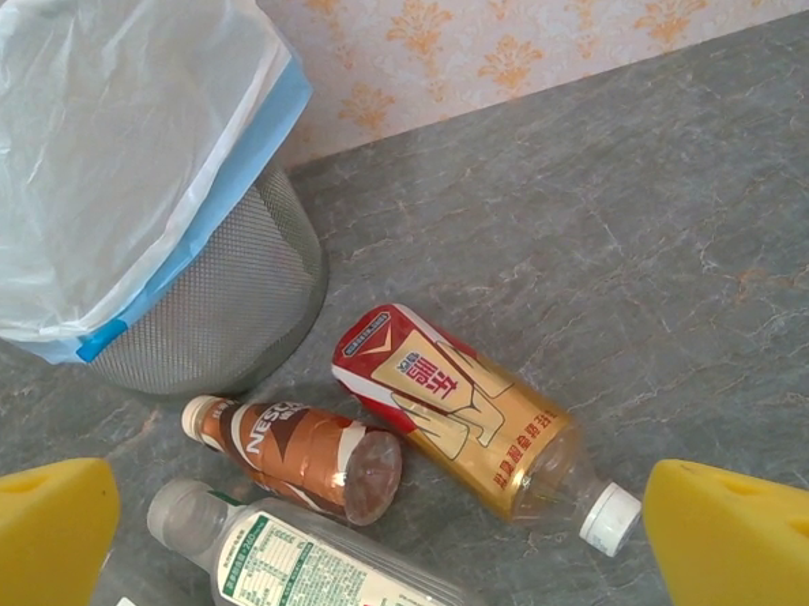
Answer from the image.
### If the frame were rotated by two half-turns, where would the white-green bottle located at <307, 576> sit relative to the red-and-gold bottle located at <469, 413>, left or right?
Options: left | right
left

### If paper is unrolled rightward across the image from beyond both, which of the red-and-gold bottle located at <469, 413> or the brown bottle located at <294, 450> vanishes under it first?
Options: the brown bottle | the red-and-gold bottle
the brown bottle

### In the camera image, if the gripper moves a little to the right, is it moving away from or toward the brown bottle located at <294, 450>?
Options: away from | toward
away from

